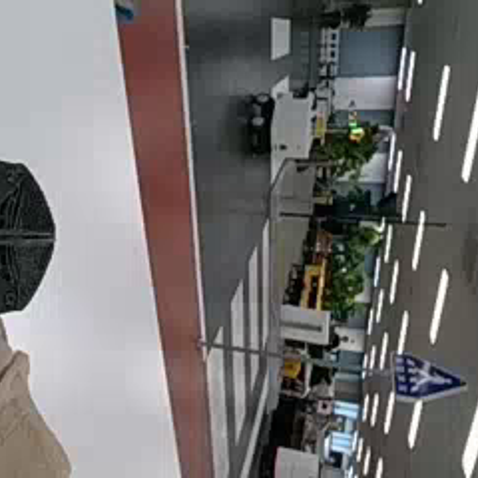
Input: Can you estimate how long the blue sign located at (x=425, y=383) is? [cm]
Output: about 45 cm
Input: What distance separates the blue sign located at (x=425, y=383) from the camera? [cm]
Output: about 298 cm
